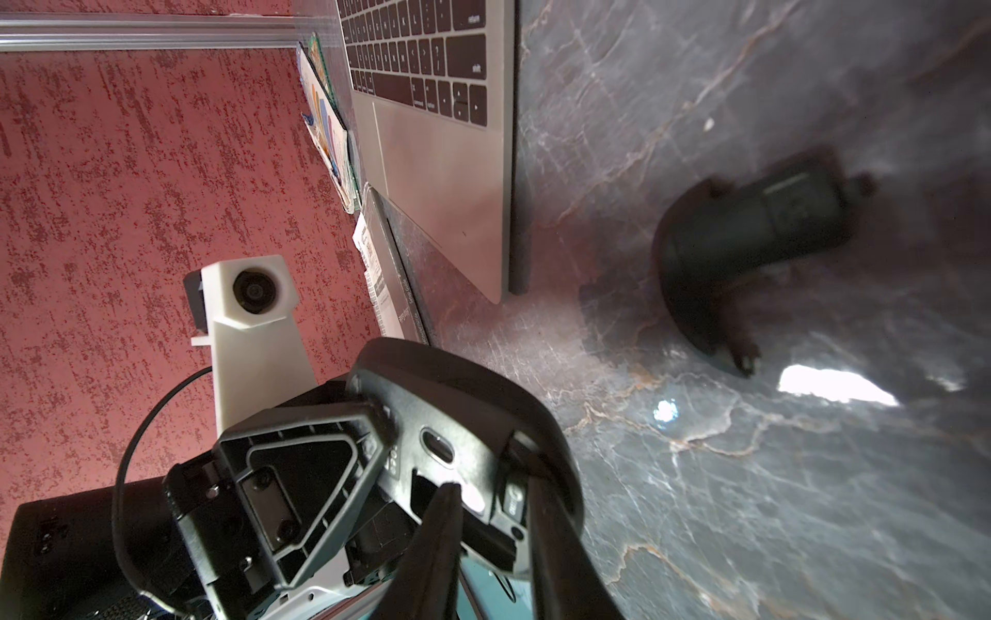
range to the laptop from gripper tips = 22 centimeters
the curved black battery cover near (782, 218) relative offset (hand frame) = right 7 centimeters, up 7 centimeters, forward 2 centimeters
